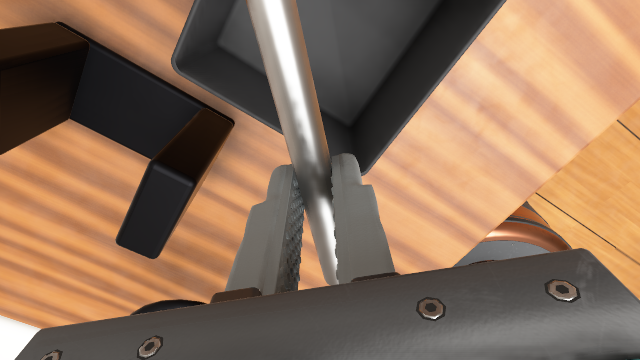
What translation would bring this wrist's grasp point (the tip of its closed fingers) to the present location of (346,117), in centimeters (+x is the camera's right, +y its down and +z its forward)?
(3.2, -7.2, 24.1)

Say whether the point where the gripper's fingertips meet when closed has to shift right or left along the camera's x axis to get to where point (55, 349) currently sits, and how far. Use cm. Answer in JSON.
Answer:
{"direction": "left", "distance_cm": 5.0}

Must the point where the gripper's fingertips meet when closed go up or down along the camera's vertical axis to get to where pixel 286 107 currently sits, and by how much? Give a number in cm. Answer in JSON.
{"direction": "up", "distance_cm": 2.5}

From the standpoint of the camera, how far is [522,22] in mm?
348

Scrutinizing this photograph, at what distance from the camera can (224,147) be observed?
417 mm

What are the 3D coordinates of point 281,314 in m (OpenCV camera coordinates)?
(-0.007, 0.025, 0.062)

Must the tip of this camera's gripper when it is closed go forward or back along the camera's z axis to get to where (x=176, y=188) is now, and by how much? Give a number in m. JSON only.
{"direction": "forward", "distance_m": 0.118}

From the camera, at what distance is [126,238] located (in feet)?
0.97

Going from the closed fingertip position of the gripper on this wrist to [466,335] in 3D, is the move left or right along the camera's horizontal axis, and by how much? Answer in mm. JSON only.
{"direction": "right", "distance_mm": 23}

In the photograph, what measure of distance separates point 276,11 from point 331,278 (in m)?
0.12

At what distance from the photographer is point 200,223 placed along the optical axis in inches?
18.64

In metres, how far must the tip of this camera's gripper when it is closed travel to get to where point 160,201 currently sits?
0.18

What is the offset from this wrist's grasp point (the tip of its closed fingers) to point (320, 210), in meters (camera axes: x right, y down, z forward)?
(0.001, 0.014, -0.009)

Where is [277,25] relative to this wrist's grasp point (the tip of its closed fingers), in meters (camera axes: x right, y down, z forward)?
(-0.012, -0.049, -0.044)

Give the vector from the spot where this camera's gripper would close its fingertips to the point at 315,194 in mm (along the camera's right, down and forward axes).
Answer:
(-1, 7, -13)

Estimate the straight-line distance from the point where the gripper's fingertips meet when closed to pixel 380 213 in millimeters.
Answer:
326

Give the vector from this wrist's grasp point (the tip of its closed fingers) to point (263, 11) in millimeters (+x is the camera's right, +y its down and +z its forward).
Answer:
(-17, -52, -46)

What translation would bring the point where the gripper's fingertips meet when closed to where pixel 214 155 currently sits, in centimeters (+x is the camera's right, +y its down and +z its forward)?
(-9.8, -2.2, 16.6)
